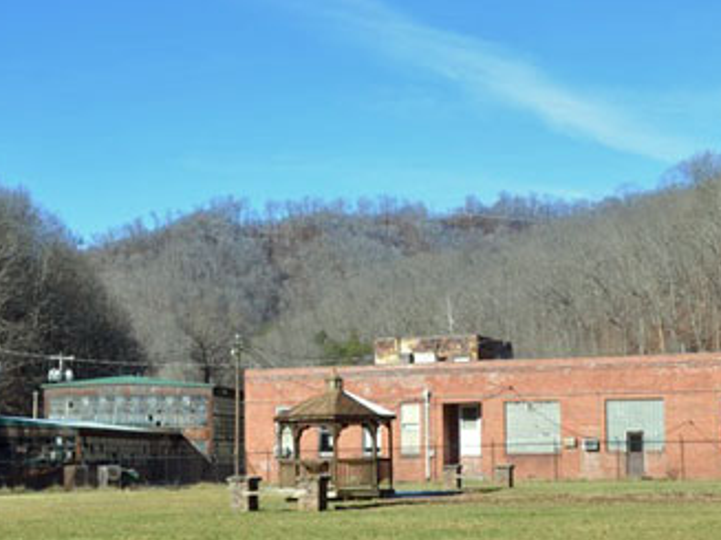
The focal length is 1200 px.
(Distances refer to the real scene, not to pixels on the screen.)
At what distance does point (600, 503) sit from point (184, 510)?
985 cm

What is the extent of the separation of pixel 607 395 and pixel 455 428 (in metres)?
6.44

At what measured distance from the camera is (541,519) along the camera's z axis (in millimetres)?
23013

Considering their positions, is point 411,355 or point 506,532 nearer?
point 506,532

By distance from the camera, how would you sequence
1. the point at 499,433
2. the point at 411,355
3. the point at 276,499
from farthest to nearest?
1. the point at 411,355
2. the point at 499,433
3. the point at 276,499

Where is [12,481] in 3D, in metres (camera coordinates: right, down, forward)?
(-14.11, 8.56, 47.72)

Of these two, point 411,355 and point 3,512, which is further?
point 411,355

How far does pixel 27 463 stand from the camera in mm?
50091

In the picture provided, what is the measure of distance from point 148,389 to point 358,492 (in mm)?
38540

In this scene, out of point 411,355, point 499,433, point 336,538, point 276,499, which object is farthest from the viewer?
point 411,355

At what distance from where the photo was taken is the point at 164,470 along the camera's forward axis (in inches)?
2306

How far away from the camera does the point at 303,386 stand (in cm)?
5119

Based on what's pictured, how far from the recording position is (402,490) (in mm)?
39133

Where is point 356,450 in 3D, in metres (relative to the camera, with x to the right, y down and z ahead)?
(-0.18, 7.40, 48.83)

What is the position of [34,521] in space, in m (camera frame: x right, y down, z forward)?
(-6.70, 5.15, 24.14)

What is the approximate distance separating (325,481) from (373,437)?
5.81 m

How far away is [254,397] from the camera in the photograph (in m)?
52.4

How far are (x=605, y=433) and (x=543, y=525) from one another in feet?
86.7

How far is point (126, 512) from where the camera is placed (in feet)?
88.2

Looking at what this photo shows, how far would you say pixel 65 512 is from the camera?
27625mm

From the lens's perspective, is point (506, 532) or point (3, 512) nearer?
point (506, 532)

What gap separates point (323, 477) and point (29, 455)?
1173 inches

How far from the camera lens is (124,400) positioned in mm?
68232
